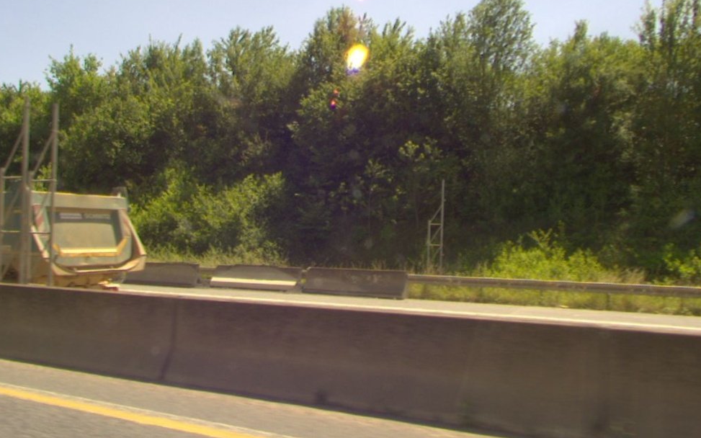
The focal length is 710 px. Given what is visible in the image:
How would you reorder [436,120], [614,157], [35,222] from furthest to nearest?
[436,120]
[614,157]
[35,222]

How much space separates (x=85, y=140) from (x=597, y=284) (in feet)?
109

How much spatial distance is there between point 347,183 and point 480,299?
47.7 feet

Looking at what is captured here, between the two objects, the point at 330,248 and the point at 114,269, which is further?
the point at 330,248

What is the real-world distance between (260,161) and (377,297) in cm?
1633

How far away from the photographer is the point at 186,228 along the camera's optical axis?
3513 cm

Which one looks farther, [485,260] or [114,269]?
[485,260]

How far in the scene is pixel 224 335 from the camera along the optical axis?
21.9ft

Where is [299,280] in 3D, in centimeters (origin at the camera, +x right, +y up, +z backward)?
(-196, -224, -2658)

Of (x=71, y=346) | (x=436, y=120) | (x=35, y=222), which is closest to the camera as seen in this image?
(x=71, y=346)

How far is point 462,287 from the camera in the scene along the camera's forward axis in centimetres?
2504

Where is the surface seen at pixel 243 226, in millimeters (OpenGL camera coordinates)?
(-5244, -335, -33983)

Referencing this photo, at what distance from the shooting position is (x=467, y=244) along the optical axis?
30.6 metres

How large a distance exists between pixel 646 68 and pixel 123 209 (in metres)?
24.1

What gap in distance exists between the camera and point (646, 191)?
29672 millimetres

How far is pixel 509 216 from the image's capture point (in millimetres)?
31162

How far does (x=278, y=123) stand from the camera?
42.0 metres

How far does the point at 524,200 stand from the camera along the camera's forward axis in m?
31.6

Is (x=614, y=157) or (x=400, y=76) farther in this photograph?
(x=400, y=76)

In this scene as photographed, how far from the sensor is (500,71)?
3096 centimetres

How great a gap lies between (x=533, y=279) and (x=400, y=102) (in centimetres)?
1115

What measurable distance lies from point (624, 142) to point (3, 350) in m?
27.4

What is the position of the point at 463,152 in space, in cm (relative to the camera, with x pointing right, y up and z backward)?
(543, 313, -3500)
